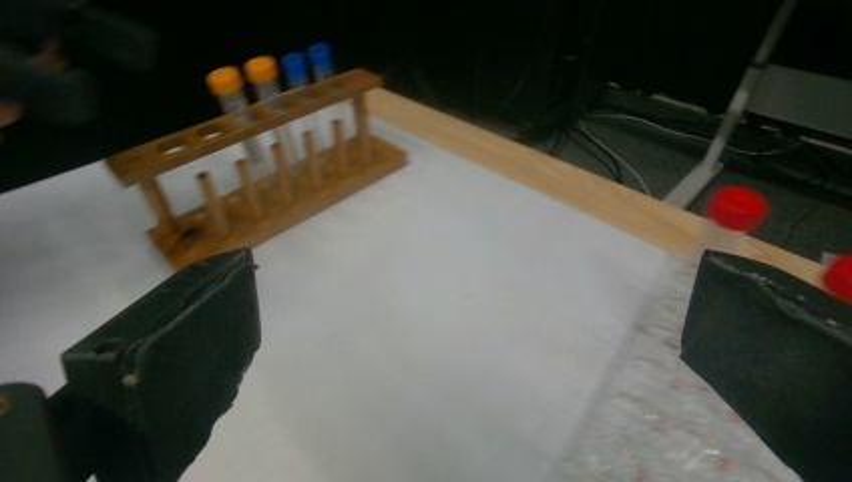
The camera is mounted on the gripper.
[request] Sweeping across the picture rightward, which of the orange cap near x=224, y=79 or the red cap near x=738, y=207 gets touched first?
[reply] the orange cap
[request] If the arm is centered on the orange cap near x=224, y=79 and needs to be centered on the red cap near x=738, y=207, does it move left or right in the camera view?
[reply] right
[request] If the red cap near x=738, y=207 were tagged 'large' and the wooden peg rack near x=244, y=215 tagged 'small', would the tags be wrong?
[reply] yes
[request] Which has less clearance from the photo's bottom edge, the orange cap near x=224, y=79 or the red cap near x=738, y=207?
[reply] the red cap
